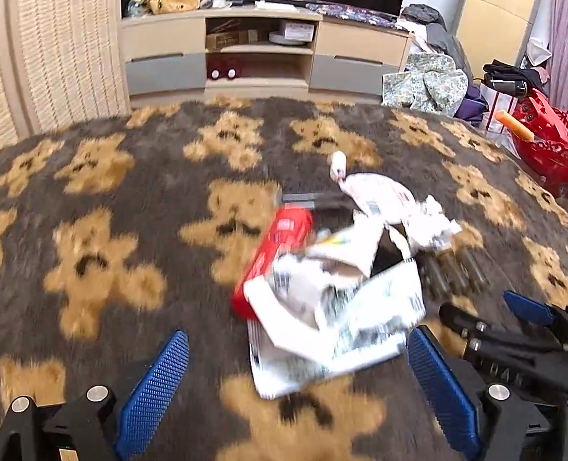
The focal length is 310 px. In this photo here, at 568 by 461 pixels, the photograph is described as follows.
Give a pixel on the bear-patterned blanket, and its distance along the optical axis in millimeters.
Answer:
[102, 276], 208 millimeters

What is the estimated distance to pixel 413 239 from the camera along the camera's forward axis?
0.732ft

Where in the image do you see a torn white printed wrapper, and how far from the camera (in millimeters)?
[335, 320], 167 millimeters

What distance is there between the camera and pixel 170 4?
1.023 metres

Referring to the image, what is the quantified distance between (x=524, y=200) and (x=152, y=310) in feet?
1.568

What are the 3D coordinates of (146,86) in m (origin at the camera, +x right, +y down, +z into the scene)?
(-0.668, -0.700, 1.249)

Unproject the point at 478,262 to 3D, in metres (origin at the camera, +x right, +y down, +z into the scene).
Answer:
(0.185, 0.028, 0.248)

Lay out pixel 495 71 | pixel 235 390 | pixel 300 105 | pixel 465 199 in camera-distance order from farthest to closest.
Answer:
pixel 495 71 > pixel 300 105 > pixel 465 199 > pixel 235 390

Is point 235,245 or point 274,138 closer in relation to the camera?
point 235,245

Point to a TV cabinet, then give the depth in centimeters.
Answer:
[266, 53], 137.8 centimeters

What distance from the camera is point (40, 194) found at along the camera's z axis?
0.888ft

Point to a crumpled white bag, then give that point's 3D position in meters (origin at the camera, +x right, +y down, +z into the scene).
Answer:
(395,206), at (0.101, -0.022, 0.265)

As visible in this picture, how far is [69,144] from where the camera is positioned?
0.344m

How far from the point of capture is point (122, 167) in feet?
1.008

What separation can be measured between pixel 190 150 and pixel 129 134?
0.358ft

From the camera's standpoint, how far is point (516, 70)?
1188 mm

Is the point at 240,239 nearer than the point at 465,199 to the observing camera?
Yes

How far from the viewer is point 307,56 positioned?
4.405 ft

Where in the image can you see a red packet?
(271,252)

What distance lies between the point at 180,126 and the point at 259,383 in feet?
1.100

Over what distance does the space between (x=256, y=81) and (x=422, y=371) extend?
5.044 ft

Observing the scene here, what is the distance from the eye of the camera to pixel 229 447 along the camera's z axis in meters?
0.138
